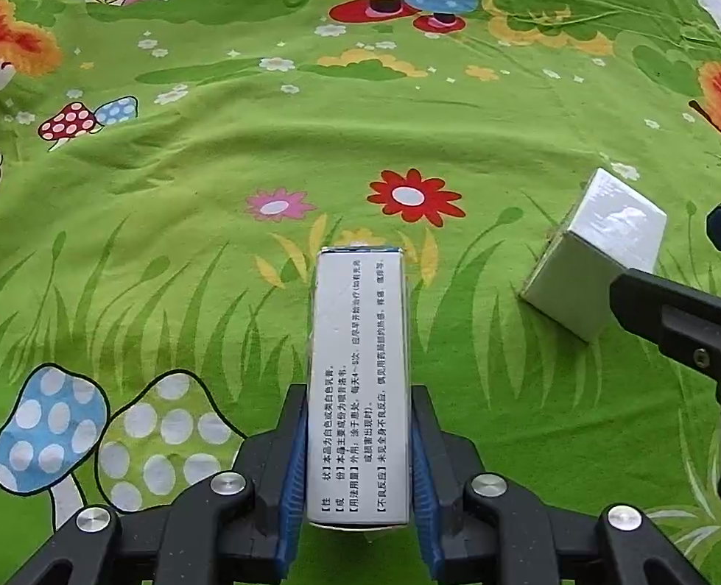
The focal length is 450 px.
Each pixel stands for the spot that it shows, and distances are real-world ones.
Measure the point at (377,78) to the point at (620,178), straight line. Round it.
6 inches.

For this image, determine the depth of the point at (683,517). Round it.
5 inches.

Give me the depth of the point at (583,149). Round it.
9 inches.

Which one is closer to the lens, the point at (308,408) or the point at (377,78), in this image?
The point at (308,408).

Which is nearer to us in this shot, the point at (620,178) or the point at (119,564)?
The point at (119,564).

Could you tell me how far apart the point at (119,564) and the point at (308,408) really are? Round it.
2 inches.

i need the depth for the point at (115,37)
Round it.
9 inches.

